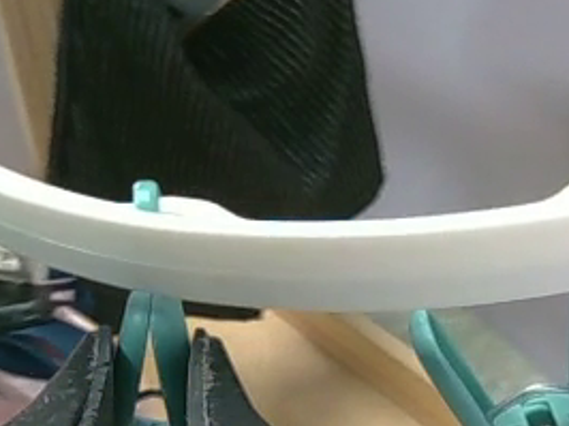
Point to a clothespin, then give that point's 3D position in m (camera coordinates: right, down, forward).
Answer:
(150, 307), at (-0.022, 0.016, 0.139)

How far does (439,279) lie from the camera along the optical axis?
122 millimetres

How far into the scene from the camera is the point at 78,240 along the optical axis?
0.135 metres

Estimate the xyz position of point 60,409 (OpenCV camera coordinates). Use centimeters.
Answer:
(-2.8, 2.5, 10.2)

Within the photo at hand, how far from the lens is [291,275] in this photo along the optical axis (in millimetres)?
126

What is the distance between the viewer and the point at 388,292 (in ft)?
0.408

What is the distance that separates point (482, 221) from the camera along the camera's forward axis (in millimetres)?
119

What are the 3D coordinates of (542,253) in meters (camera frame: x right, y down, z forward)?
(0.035, 0.006, 0.120)

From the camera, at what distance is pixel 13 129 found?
25.96 inches

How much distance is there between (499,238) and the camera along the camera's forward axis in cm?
11.9

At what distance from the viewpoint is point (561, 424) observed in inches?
6.36

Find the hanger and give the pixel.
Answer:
[339, 257]
